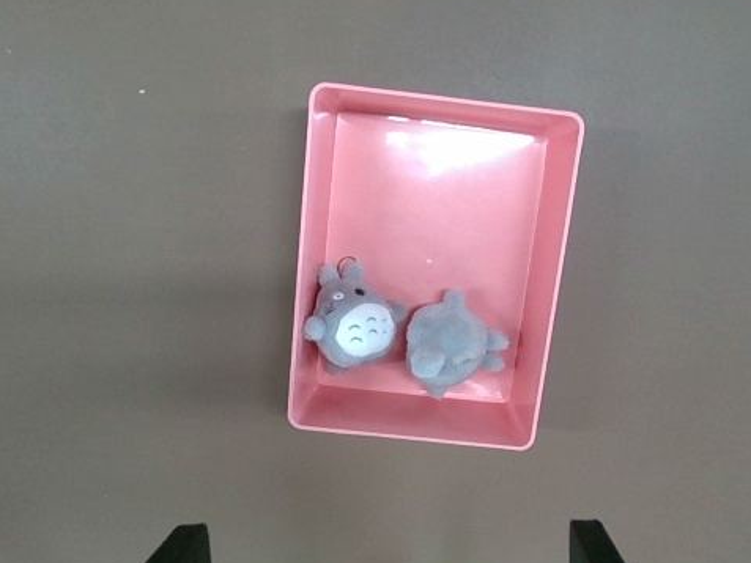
how much to nudge the hand left or right for the grey-and-white plush toy near 351,324
Answer: 6.2 centimeters left
Robot, how far forward along the tool axis is the grey-and-white plush toy near 351,324 from your fingertips?
Answer: roughly 43.5 centimeters
